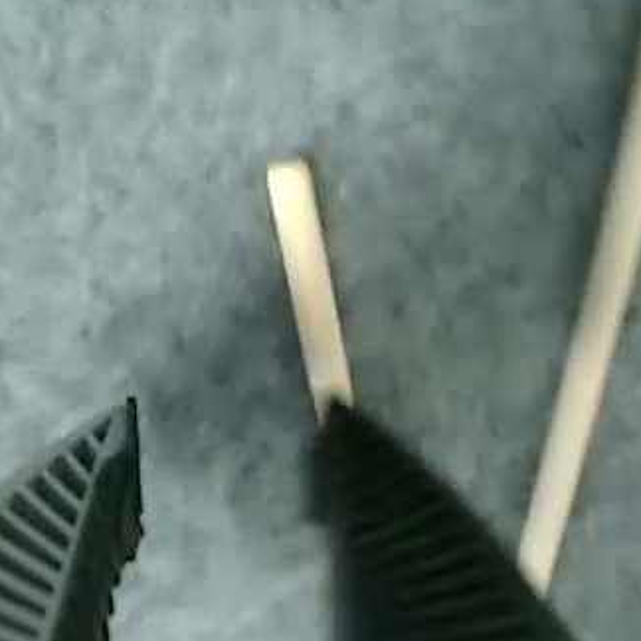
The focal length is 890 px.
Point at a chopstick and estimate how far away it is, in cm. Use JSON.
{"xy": [293, 275], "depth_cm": 12.5}
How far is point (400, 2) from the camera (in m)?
0.12
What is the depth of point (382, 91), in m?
0.12
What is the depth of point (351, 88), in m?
0.12
